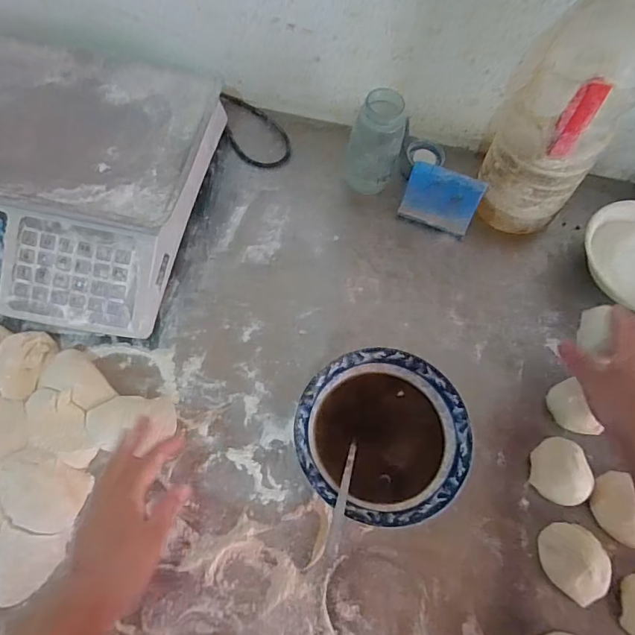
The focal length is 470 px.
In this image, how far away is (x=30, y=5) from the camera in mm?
649

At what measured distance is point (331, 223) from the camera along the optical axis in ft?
2.10

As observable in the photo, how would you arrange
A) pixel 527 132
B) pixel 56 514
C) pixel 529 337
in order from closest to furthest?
1. pixel 56 514
2. pixel 527 132
3. pixel 529 337

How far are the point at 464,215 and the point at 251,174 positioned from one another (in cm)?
30.5

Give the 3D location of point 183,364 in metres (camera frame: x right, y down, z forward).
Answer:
(-0.158, 0.056, 0.549)

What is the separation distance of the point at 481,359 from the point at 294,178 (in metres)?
0.36

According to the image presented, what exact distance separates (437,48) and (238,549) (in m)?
0.62

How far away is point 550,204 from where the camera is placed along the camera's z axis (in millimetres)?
591

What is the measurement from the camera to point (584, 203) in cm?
66.2

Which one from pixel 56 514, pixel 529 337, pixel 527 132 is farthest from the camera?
pixel 529 337

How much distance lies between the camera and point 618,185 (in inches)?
25.84

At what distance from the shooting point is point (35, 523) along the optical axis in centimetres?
44.1

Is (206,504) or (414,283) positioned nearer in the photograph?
(206,504)

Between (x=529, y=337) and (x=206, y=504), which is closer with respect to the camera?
(x=206, y=504)

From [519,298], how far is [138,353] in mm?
475

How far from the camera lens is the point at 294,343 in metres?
0.57

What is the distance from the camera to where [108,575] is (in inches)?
13.14

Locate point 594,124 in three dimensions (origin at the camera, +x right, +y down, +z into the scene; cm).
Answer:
(29.8, -20.7, 50.1)

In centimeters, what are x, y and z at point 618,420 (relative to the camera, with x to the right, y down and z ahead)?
(25.8, 8.9, 40.0)

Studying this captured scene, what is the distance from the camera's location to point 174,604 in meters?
0.44

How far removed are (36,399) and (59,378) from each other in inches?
1.20

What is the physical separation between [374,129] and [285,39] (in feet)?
0.61

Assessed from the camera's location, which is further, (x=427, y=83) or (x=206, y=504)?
(x=427, y=83)
